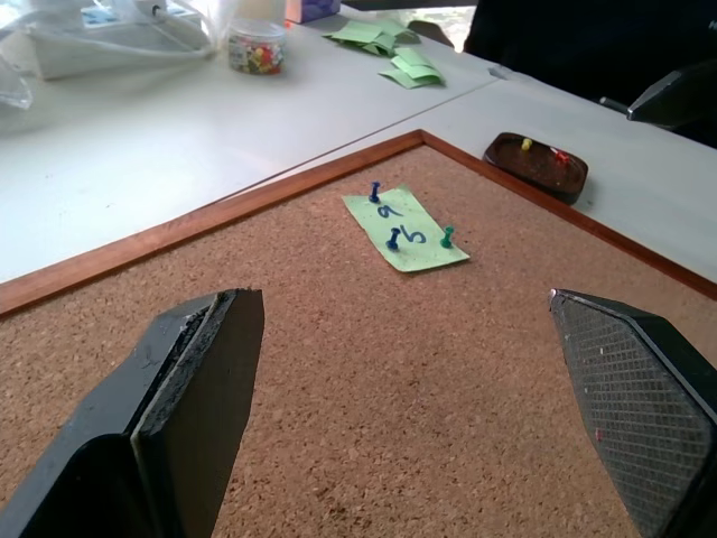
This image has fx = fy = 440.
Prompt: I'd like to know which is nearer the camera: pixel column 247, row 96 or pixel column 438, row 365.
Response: Pixel column 438, row 365

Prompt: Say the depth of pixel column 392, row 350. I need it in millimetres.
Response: 208 mm

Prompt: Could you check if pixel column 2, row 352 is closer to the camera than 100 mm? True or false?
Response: False

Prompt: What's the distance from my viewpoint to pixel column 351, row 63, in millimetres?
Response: 552 mm

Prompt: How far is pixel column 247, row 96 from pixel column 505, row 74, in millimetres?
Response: 406 mm

